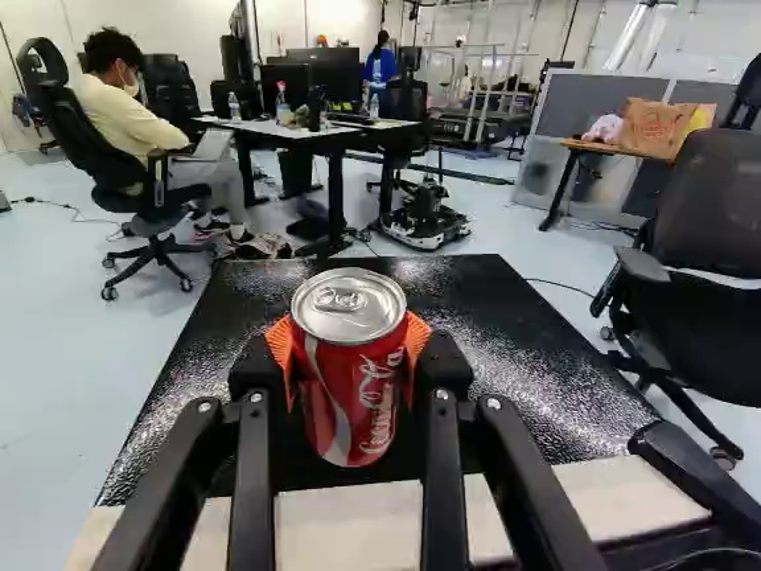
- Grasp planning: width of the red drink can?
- About 51 millimeters.
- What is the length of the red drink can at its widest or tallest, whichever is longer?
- About 113 millimeters.
